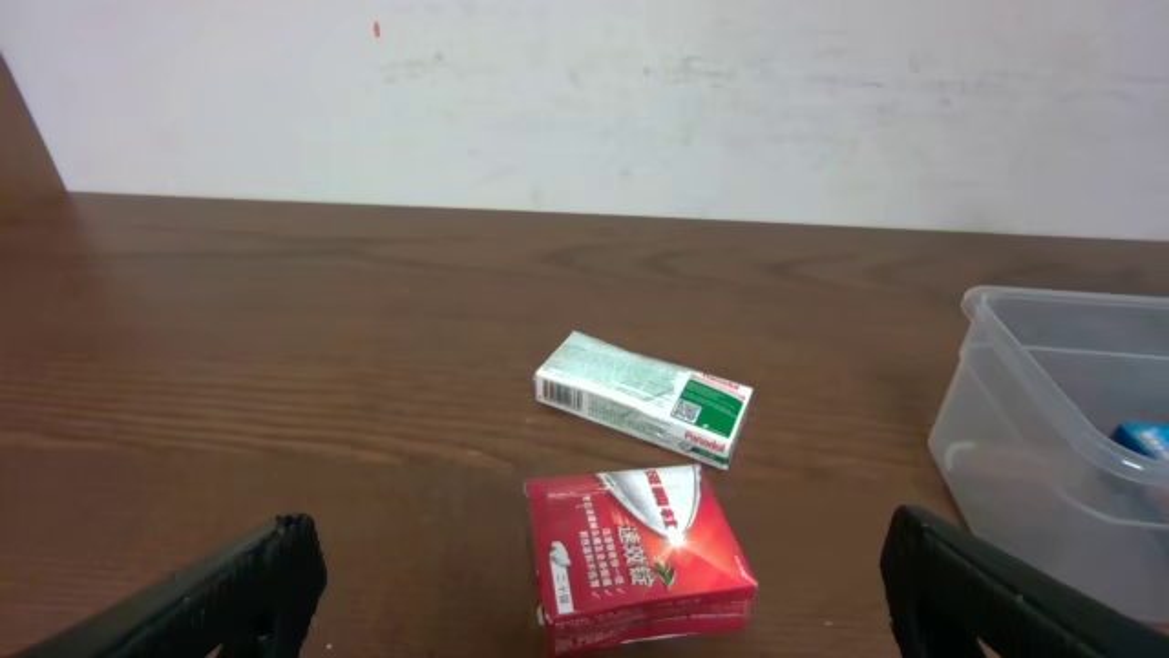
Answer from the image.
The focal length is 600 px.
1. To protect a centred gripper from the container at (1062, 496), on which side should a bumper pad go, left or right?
Right
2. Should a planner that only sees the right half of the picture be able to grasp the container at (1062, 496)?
Yes
